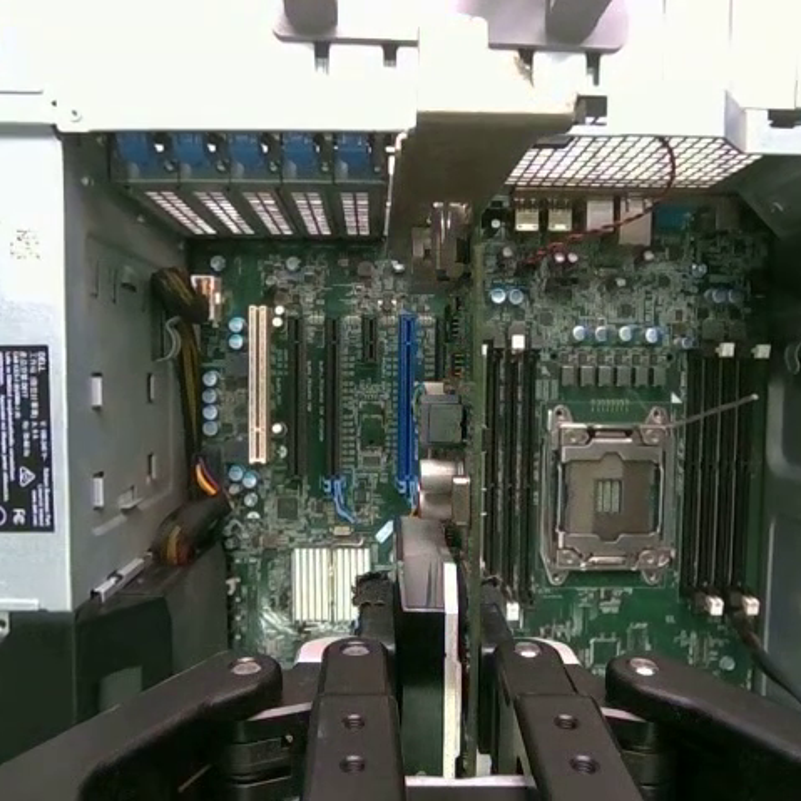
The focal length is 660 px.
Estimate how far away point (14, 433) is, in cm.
22.4
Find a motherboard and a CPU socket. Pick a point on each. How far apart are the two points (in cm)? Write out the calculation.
Motherboard: at (589, 368), depth: about 36.9 cm
CPU socket: at (604, 477), depth: about 37.2 cm
Difference in the image plane: about 6.2 cm
Depth difference = 37.2 - 36.9 = 0.3 cm
Distance = sqrt(difference in the image plane^2 + depth difference^2) = sqrt(6.2^2 + 0.3^2) = 6.2 cm
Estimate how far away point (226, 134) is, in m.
0.242
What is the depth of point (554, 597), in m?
0.378
